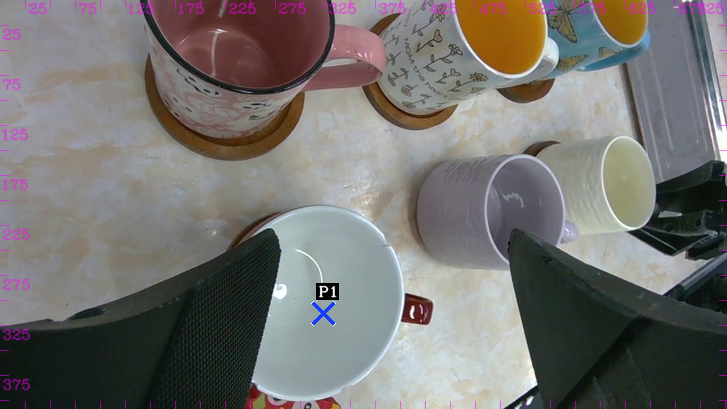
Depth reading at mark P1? 287 millimetres
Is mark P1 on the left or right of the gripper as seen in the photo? left
